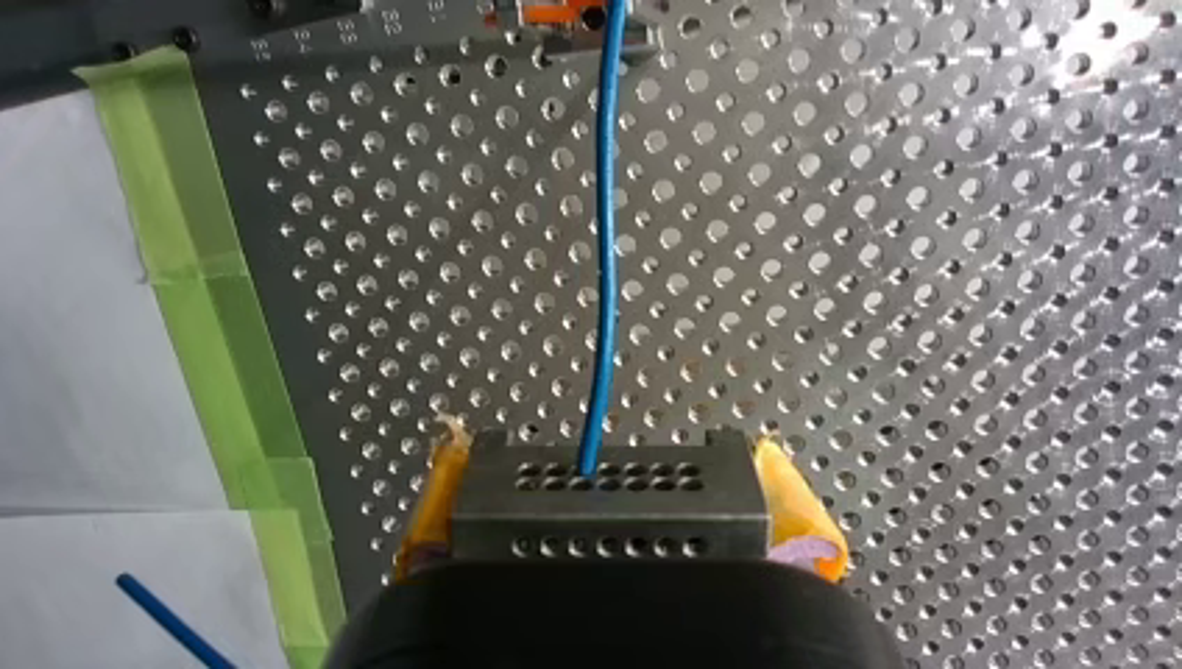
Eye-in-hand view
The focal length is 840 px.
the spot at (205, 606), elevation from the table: 0.0 centimeters
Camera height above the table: 35.6 centimeters
